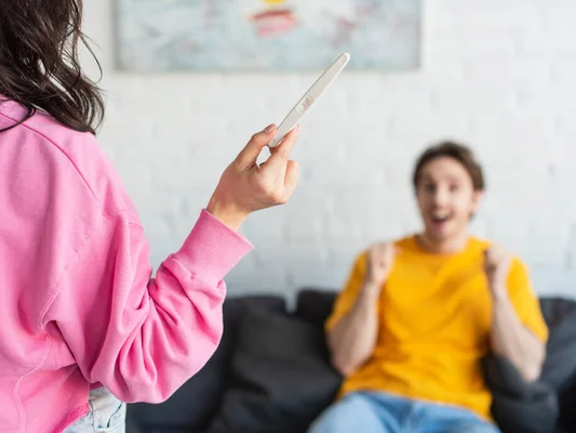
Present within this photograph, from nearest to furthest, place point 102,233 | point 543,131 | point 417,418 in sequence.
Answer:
point 102,233 → point 417,418 → point 543,131

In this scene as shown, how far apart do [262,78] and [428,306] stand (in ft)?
2.82

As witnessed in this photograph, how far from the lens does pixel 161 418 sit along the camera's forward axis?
2.03 m

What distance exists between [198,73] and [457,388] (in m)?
1.21

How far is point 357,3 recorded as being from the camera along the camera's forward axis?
2101 millimetres

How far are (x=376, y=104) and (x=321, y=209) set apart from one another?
361mm

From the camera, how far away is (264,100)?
7.30 feet

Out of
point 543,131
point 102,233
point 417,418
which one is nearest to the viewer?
point 102,233

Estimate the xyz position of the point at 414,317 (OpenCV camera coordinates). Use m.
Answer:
(0.34, 0.27, 1.91)

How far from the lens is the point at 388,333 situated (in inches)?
76.5

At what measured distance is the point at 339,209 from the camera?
2223mm

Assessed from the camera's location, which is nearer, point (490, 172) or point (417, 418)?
point (417, 418)

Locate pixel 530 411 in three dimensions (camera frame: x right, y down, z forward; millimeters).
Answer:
(590, 476, 1748)

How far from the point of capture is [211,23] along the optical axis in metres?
2.20

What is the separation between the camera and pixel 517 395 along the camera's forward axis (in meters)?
1.77

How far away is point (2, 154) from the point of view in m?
0.62

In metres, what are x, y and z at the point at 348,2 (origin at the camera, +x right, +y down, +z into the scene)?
(0.18, -0.62, 2.10)

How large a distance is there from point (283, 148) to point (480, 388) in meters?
1.35

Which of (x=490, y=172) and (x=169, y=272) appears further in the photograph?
(x=490, y=172)

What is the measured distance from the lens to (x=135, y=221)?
677 mm

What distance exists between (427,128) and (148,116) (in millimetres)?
878

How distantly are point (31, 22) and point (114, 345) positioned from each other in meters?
0.31
